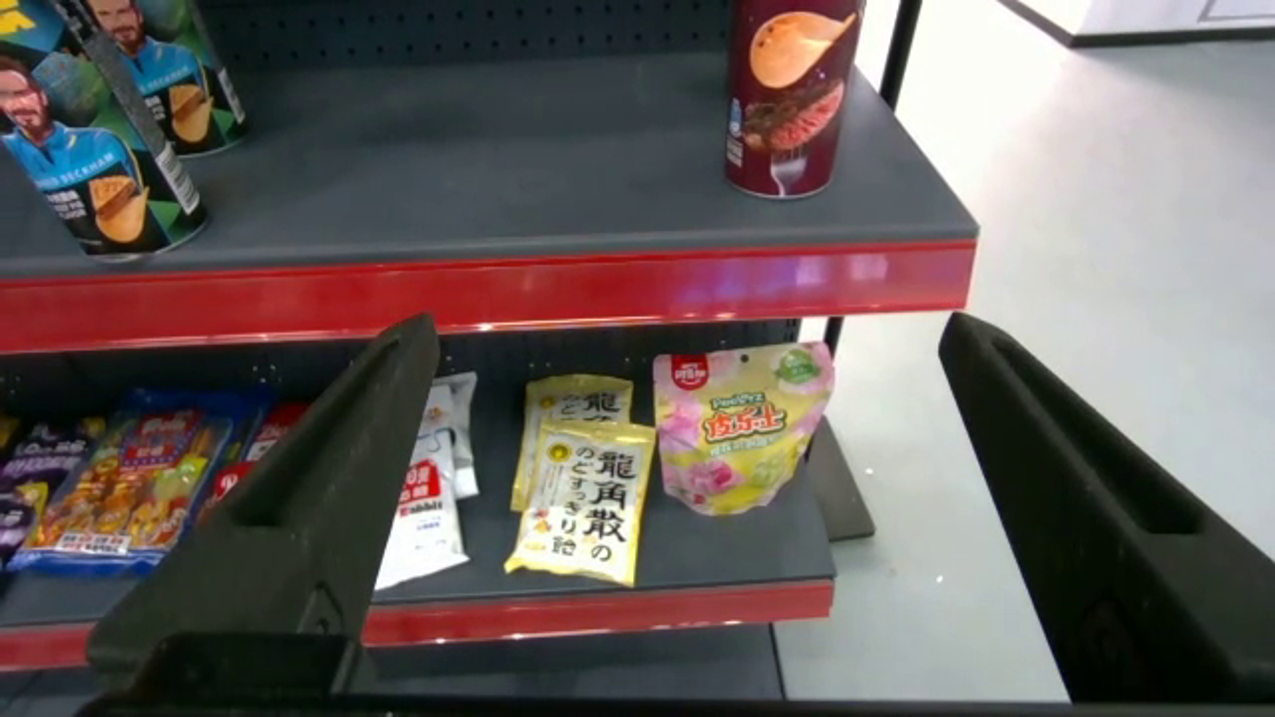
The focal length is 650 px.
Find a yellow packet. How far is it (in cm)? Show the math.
Position in the image: (582, 516)
Edge pixels: (534, 492), (642, 508)
Span in pixels = √((642 − 534)² + (508 − 492)²) = 109 px
Physical span ≈ 12.3 cm
Distance = focal length × physical span ÷ span in pixels = 650 × 12.3 ÷ 109 = 73.3 cm
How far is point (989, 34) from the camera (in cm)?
299.1
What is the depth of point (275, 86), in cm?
53.8
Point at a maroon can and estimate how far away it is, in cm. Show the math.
Position in the image: (793, 38)
Edge pixels: (732, 91), (843, 101)
Span in pixels = √((843 − 732)² + (101 − 91)²) = 111 px
Physical span ≈ 6.1 cm
Distance = focal length × physical span ÷ span in pixels = 650 × 6.1 ÷ 111 = 35.7 cm
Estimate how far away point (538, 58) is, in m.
0.571
